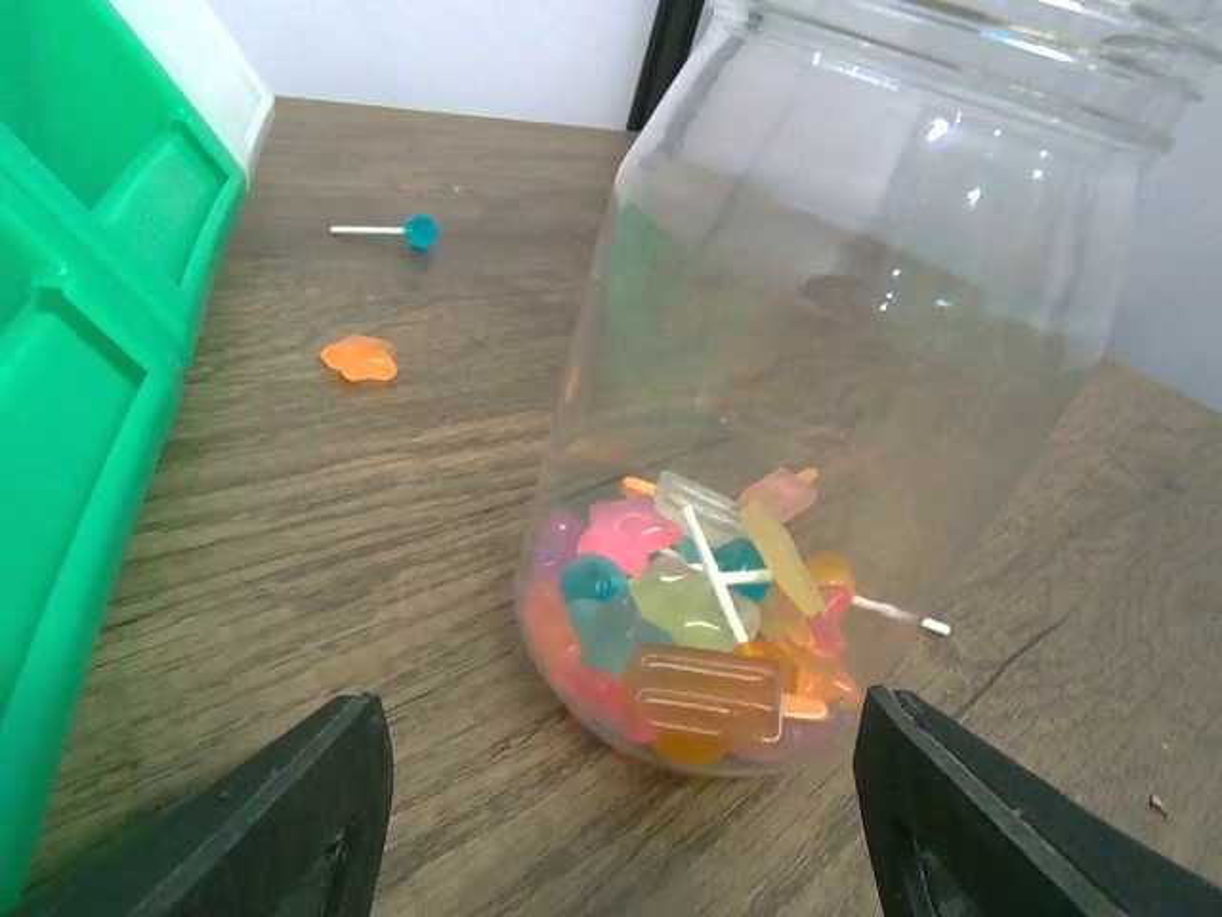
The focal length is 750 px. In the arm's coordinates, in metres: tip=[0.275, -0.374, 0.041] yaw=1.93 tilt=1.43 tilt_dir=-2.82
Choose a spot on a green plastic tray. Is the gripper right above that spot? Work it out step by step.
Green plastic tray: at (121, 190)
Going straight down, the gripper lands at: (554, 881)
Error right in the image ≈ -0.123 m
Error up in the image ≈ 0.116 m
Image right, in the arm's axes = (cos(yaw), sin(yaw)) = (cos(1.93), sin(1.93)) = (-0.352, 0.936)
Image up, in the arm's axes = (-sin(yaw), cos(yaw)) = (-0.936, -0.352)
Move = error right × image right + error up × image up = -0.123 × (-0.352, 0.936) + 0.116 × (-0.936, -0.352) = (-0.065, -0.156) m
Target = tip + move = (0.275, -0.374) + (-0.065, -0.156) = (0.210, -0.530) m
Length of the move = √((-0.065)² + (-0.156)²) = 0.169 m
Lined up (within 0.02 m)? 0.169 ≥ 0.02, so no
